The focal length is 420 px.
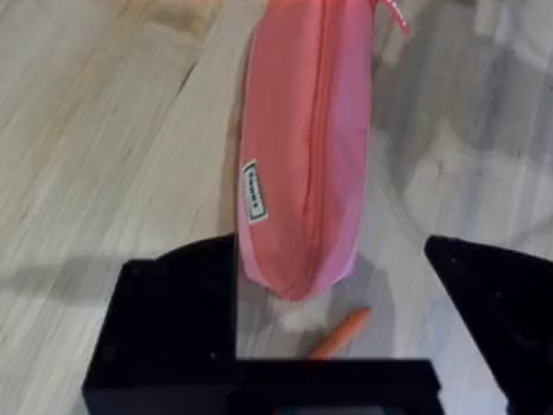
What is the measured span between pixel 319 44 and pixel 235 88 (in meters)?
0.094

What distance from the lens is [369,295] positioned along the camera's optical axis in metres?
0.305

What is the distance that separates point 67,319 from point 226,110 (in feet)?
0.592

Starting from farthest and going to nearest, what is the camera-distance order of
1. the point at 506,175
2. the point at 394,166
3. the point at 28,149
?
the point at 506,175 > the point at 394,166 > the point at 28,149

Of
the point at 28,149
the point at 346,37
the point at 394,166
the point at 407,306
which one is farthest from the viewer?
the point at 394,166

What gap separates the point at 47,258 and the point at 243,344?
0.137 m

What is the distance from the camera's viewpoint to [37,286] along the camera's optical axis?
249 millimetres

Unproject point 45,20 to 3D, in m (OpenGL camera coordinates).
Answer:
(-0.168, 0.136, -0.293)

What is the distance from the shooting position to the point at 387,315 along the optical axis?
30.5 centimetres

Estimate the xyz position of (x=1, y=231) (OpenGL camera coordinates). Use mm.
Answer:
(-174, -15, -251)

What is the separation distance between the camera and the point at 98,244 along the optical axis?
265 mm

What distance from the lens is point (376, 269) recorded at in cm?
31.1

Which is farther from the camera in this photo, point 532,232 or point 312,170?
point 532,232

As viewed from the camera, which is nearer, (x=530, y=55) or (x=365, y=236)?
(x=365, y=236)

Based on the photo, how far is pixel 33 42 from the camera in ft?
0.940

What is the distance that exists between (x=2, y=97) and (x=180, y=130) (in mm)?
122

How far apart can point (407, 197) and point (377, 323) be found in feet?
0.323

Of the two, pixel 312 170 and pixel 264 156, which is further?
pixel 264 156

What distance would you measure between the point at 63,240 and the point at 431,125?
0.293 metres

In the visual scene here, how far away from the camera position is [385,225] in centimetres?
32.2

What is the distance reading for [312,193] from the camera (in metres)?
0.219

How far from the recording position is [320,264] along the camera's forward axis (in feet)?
0.697

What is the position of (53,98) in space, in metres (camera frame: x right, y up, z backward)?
(-0.155, 0.076, -0.280)
